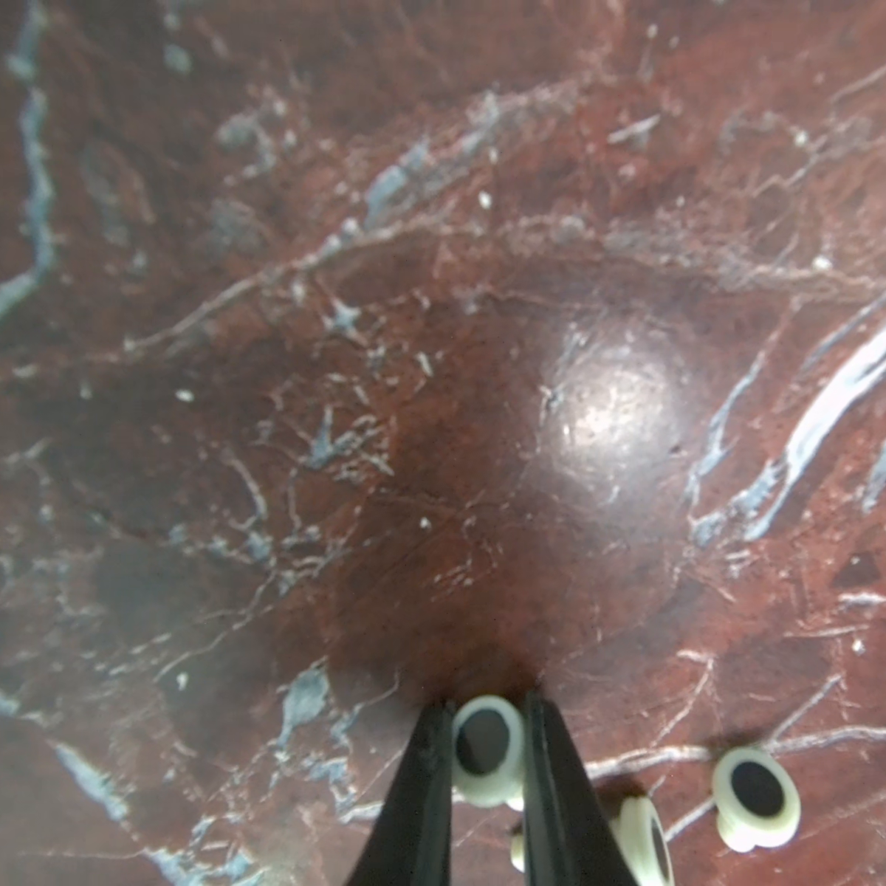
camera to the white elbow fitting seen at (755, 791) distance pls Somewhere near 10.1 cm.
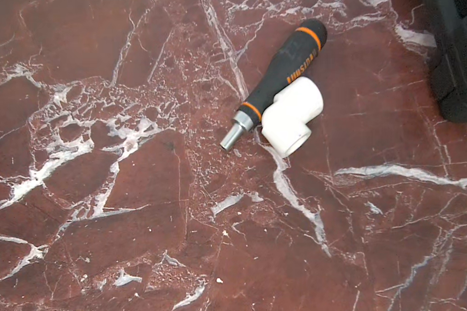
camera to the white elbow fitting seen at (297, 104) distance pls Somewhere near 28.2 cm.
